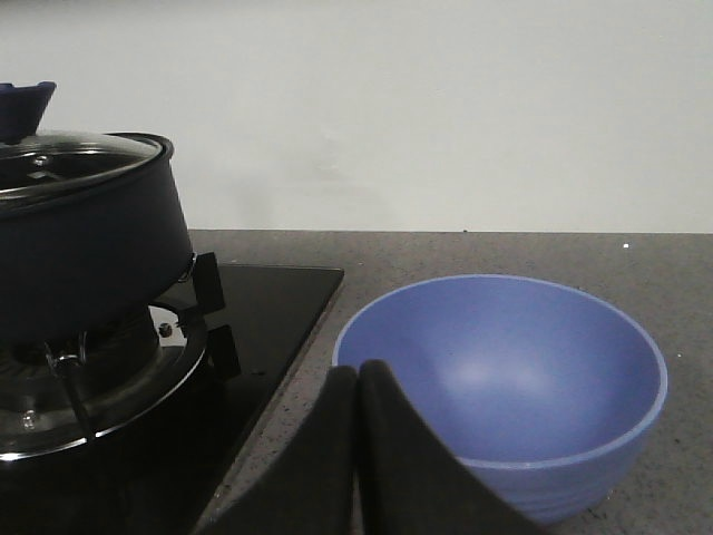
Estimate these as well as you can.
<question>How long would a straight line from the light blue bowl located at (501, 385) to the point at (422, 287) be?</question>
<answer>Taking depth into account, the light blue bowl located at (501, 385) and the point at (422, 287) are 7.3 centimeters apart.</answer>
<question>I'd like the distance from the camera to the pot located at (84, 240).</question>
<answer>The pot located at (84, 240) lies at roughly 29.2 centimeters from the camera.</answer>
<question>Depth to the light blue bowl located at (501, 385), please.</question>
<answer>The light blue bowl located at (501, 385) has a depth from the camera of 31.9 centimeters.</answer>
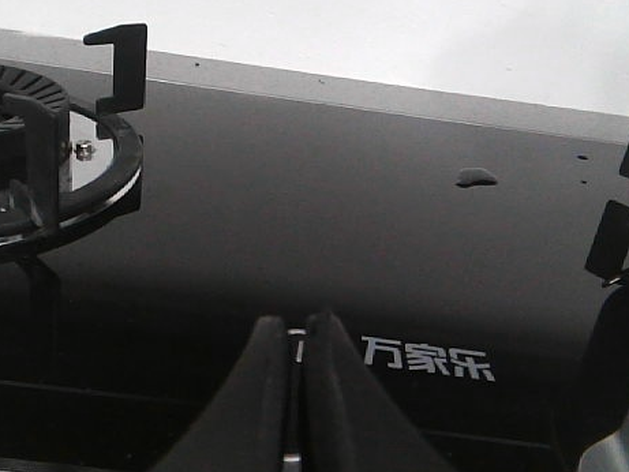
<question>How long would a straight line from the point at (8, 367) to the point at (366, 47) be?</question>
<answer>Taking depth into account, the point at (8, 367) and the point at (366, 47) are 40.5 centimeters apart.</answer>
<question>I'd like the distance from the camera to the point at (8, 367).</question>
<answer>The point at (8, 367) lies at roughly 22.4 centimeters from the camera.</answer>
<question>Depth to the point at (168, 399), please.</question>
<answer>The point at (168, 399) has a depth from the camera of 22.1 centimeters.</answer>
